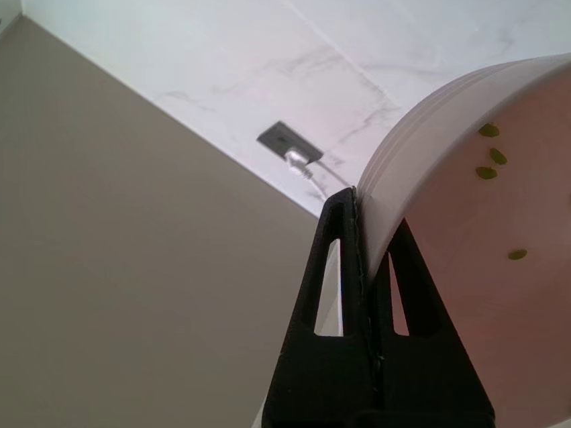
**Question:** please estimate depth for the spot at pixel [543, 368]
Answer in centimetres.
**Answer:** I'd estimate 16.7 cm.

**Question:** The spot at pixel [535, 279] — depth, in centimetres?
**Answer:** About 18.1 cm.

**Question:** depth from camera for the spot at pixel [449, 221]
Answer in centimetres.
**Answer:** Estimated at 17.5 cm.

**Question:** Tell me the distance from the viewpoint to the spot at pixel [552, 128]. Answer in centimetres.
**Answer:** The spot at pixel [552, 128] sits about 15.8 cm away.

